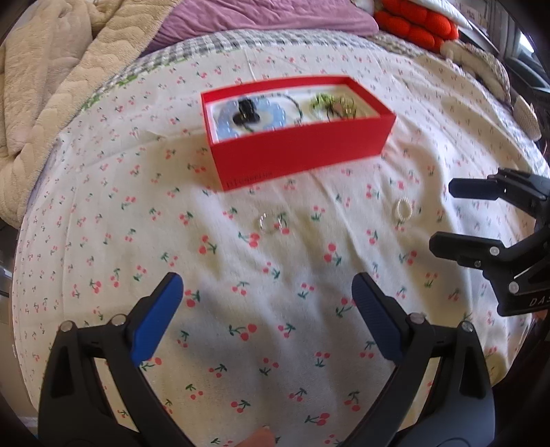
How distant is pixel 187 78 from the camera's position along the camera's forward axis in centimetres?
28.1

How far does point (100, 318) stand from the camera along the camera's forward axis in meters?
0.125

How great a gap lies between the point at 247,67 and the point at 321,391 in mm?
425

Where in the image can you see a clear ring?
(264, 225)

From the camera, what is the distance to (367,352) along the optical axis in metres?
0.112

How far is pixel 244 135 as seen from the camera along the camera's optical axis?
143 millimetres

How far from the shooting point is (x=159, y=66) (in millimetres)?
279

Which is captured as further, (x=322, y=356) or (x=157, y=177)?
(x=157, y=177)

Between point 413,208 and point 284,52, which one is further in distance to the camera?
point 284,52

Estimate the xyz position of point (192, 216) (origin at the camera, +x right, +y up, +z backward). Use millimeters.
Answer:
(-60, 0, -167)

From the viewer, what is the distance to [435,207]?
16.1 cm

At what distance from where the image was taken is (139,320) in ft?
0.213

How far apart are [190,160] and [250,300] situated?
14.4 centimetres

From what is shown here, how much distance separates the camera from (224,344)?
0.122 m

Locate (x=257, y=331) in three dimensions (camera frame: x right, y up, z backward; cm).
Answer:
(-0.6, -7.7, -12.7)

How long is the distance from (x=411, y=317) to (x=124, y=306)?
0.188 meters

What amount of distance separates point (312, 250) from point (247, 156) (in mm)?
88
